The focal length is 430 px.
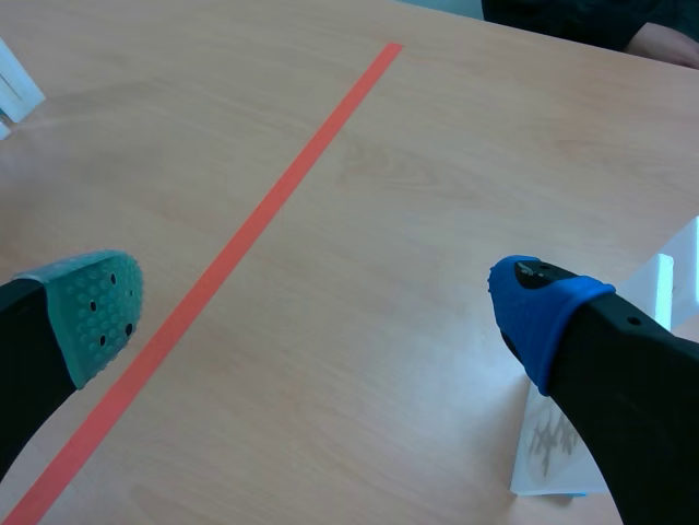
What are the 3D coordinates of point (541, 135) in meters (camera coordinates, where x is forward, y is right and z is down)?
(0.451, 0.196, -0.133)

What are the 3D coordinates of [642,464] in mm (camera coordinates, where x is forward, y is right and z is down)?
(65, 44, 32)

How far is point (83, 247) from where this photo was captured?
378mm

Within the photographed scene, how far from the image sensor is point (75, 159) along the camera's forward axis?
438mm

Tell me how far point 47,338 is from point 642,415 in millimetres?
105

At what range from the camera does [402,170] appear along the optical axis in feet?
1.397

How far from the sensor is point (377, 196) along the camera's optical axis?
40.8cm

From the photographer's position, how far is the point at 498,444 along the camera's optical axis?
0.957 ft

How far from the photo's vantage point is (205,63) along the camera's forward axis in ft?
1.715

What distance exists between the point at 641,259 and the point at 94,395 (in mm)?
456

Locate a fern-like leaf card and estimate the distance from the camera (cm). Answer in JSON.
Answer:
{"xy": [552, 451], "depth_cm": 22.1}

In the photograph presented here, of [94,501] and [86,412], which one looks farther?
[86,412]

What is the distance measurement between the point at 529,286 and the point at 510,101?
1.482 feet

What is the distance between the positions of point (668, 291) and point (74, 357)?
20.4 cm

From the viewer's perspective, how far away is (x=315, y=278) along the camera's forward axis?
0.362m

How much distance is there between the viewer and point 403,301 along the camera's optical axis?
1.148ft

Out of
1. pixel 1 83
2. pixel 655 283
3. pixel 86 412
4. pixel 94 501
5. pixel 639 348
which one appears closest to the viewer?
pixel 639 348

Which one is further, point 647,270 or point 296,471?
point 296,471
